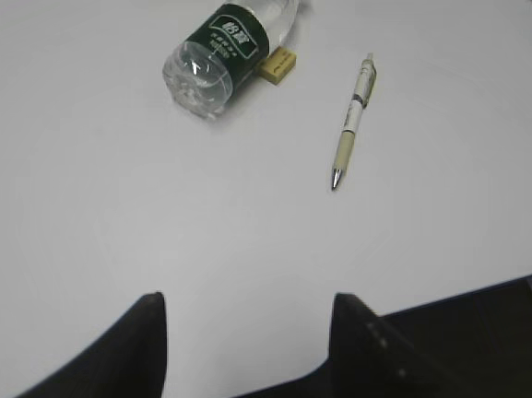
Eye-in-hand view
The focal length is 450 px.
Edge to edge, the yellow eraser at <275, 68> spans 2.1cm.
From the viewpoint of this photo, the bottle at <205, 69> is 36.0cm away.
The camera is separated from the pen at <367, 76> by 40.6cm.
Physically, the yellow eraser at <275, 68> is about 3.5cm in length.
